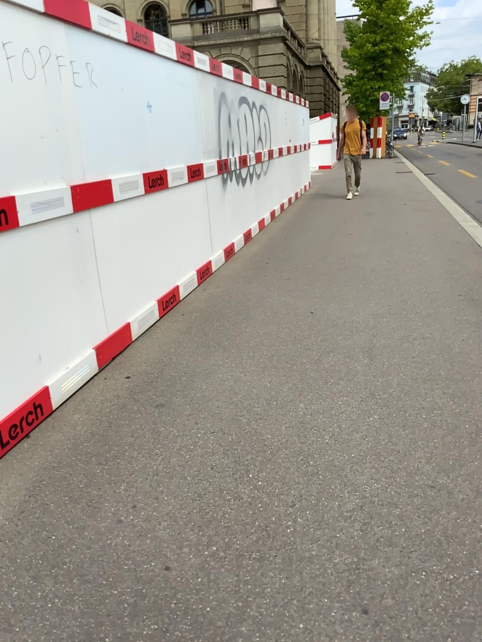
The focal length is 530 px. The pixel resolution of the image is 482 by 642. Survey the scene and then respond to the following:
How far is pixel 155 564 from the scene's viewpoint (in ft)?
5.87

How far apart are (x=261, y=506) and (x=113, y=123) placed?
2.61 m

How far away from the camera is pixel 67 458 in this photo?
2.40 metres

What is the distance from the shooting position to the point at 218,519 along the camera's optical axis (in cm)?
199

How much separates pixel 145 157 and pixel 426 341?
2.41m

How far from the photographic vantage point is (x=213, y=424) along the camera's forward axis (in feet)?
8.69

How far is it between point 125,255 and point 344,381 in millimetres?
1715

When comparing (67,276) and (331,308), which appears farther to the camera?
(331,308)

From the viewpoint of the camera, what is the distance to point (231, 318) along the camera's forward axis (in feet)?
13.6

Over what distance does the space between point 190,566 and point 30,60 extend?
7.91 ft

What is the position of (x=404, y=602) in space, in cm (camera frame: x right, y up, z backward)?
(49, -86, -162)

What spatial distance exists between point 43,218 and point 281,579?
80.5 inches

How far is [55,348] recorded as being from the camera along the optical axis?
2.88 meters

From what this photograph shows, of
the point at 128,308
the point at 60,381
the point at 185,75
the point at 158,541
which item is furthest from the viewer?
the point at 185,75

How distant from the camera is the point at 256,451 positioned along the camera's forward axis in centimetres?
241

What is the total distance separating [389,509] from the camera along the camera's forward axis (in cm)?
202

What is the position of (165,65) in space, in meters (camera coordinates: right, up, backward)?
(-0.62, 2.05, -4.30)

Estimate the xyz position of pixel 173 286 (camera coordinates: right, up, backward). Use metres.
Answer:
(-0.59, 0.28, -4.55)

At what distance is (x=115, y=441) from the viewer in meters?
2.53

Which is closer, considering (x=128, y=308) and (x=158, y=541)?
(x=158, y=541)

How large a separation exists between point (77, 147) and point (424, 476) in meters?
2.49

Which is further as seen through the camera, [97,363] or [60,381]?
[97,363]

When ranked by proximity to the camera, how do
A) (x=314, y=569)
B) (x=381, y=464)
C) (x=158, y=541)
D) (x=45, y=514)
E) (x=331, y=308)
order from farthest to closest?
(x=331, y=308), (x=381, y=464), (x=45, y=514), (x=158, y=541), (x=314, y=569)
